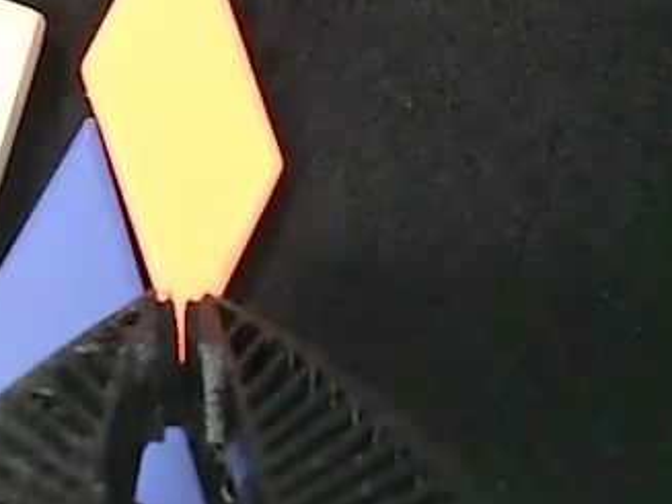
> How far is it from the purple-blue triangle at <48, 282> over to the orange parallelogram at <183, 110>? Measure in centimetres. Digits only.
3.5
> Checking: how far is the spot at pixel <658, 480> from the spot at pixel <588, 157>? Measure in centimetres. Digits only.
5.7
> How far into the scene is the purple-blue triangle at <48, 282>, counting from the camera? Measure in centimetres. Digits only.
14.6
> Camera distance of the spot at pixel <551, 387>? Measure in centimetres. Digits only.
16.7
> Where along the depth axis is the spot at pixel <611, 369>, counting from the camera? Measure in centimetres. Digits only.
16.9
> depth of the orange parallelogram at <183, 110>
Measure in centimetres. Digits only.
14.8
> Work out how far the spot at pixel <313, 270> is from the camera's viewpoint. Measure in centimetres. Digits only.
15.9
